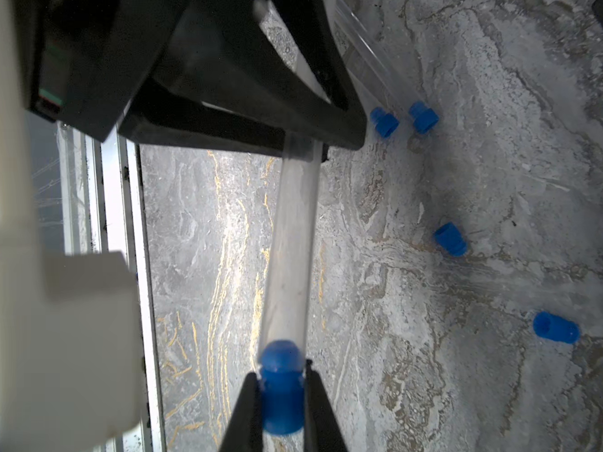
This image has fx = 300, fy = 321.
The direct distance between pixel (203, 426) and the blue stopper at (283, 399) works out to 21.7 centimeters.
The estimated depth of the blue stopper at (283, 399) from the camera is 8.4 centimeters.
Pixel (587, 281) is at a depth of 21.4 centimeters.
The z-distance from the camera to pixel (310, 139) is 12.5 centimeters.
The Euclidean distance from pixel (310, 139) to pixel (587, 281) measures 22.2 centimeters.
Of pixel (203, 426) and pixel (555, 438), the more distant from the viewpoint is pixel (203, 426).
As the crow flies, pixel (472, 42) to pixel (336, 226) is 17.3 centimeters.
